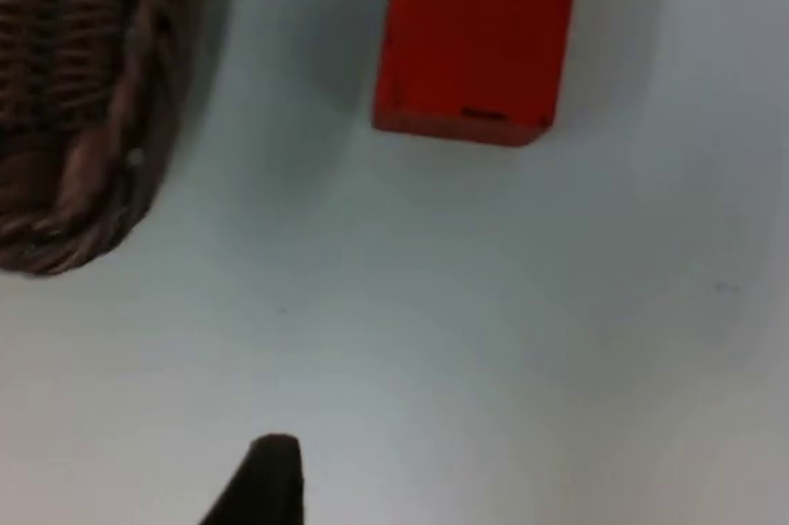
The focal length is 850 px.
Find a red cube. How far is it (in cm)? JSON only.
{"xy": [477, 31], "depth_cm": 22.6}
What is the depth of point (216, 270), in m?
0.278
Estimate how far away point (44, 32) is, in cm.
26.7
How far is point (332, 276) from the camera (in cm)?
27.7
